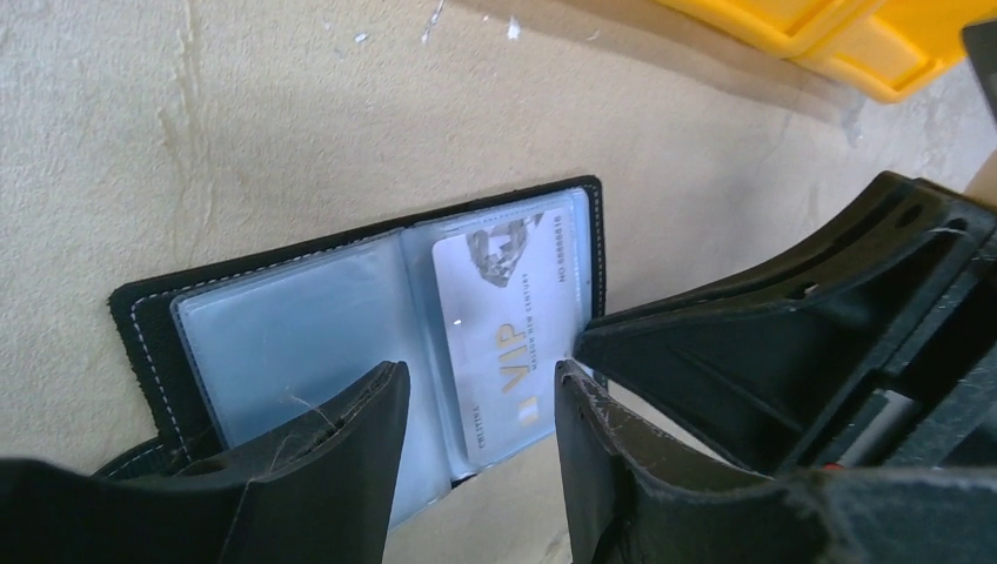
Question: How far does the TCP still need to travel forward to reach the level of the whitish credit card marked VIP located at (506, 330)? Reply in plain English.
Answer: The fingertips would draw level with the whitish credit card marked VIP located at (506, 330) after a forward move of 0.028 meters.

